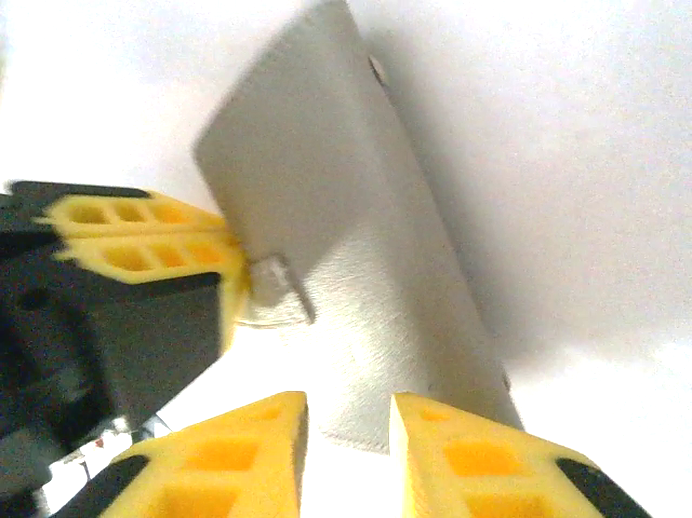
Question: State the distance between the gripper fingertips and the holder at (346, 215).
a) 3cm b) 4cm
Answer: b

